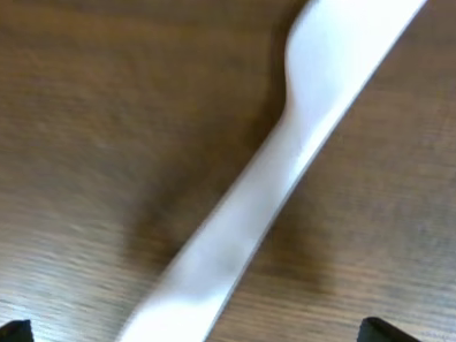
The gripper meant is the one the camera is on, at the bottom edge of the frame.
Q1. Tell me the gap between the fingertips and the white plastic utensil.
a: 14 cm
b: 9 cm
A1. b

